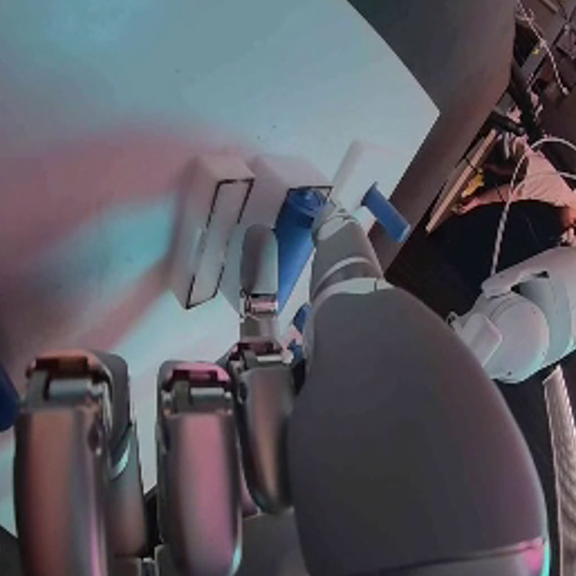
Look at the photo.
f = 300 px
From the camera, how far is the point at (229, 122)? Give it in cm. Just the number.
10.3
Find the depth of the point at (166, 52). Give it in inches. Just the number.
2.8
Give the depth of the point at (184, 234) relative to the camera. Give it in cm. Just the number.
11.6
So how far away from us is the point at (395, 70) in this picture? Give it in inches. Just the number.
6.4
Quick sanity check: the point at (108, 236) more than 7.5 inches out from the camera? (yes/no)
No.
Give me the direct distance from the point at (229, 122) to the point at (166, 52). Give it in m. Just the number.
0.035
